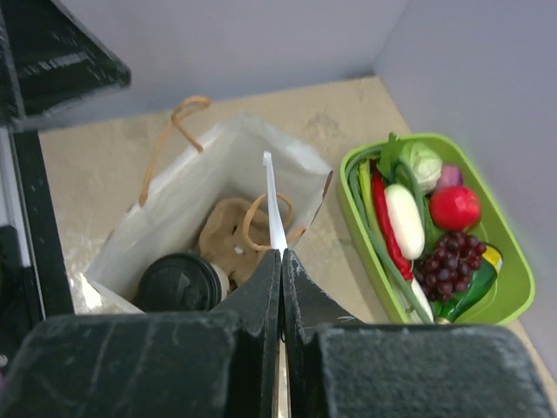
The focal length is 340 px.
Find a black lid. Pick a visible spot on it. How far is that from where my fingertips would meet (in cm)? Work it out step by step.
Where the fingertips would meet: at (282, 255), depth ≈ 14.9 cm
Black lid: at (180, 282), depth ≈ 35.9 cm
Forward = object depth − fingertip depth = 35.9 − 14.9 = 21.0 cm
Right of the fingertips ≈ -10.9 cm
Down from the fingertips ≈ 5.4 cm
Total distance = √(forward² + right² + down²) = √(21.0² + (-10.9)² + 5.4²) = 24.3 cm
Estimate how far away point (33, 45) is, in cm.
16.7
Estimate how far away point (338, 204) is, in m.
0.64
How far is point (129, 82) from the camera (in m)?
0.23
